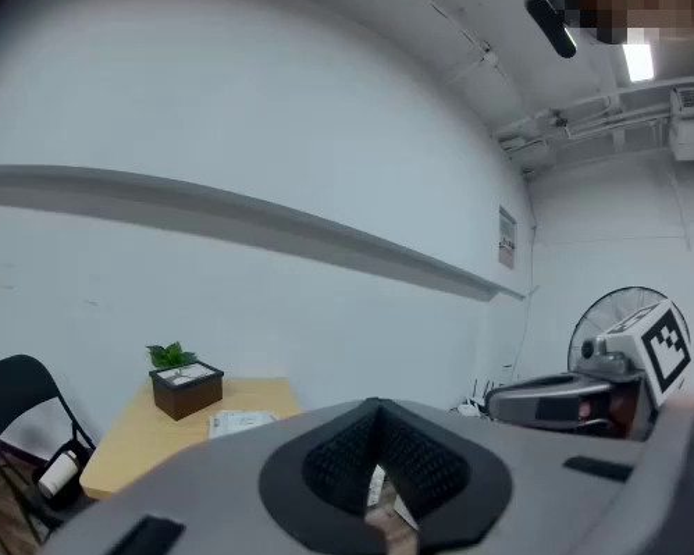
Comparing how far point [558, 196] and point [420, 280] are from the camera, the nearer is point [420, 280].
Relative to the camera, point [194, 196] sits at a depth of 0.8 m.
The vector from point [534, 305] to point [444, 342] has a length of 1.5 m.
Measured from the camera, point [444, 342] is 1.5 m away.
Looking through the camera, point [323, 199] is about 0.9 m away.
